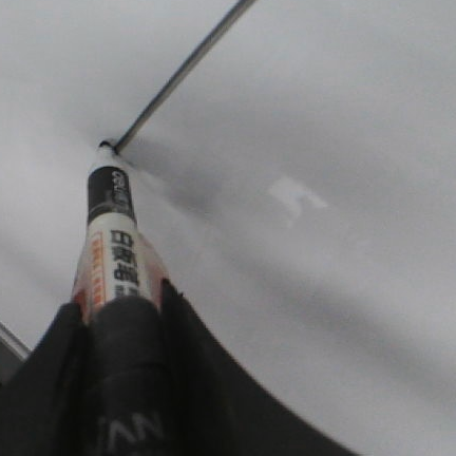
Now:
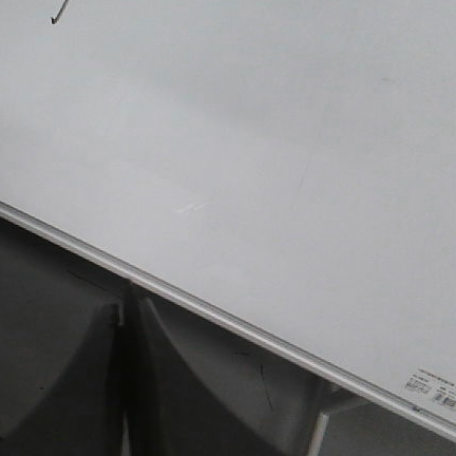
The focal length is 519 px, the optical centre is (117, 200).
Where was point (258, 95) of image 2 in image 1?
out of view
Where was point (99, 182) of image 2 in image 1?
hidden
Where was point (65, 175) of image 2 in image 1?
hidden
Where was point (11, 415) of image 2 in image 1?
hidden
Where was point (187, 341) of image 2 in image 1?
hidden
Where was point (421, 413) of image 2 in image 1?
out of view
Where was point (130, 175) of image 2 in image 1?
hidden
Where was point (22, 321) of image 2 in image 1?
hidden
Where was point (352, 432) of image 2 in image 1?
out of view
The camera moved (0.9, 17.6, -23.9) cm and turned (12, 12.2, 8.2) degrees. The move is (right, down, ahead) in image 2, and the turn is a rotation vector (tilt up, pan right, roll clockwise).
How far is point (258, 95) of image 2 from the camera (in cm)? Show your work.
Same point in image 1: out of view, so can't triangulate
Depth ≈ 39.8 cm
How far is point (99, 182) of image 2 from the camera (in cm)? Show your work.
Same point in image 1: hidden, so can't triangulate
Depth ≈ 48.6 cm
